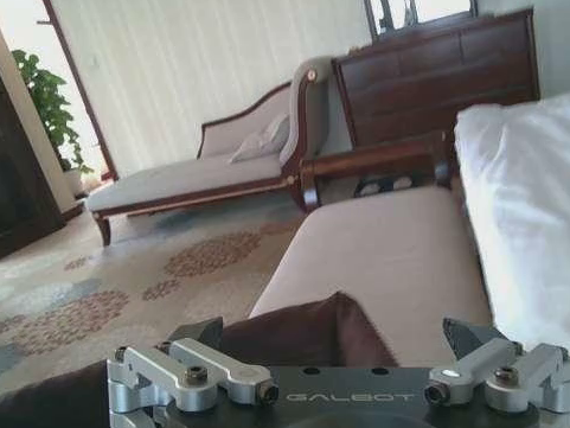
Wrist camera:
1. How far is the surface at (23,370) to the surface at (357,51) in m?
They're about 2.40 metres apart.
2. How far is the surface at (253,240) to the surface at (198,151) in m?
They're about 1.30 metres apart.
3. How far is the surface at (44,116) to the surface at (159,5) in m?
They're about 2.20 metres apart.
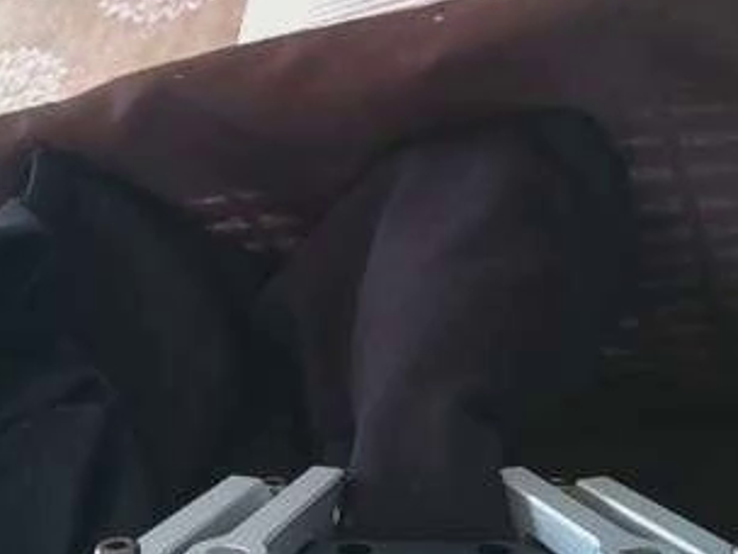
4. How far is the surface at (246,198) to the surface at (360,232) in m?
They're about 0.04 metres apart.
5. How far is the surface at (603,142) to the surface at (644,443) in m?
They're about 0.12 metres apart.
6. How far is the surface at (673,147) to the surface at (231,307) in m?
They're about 0.14 metres apart.
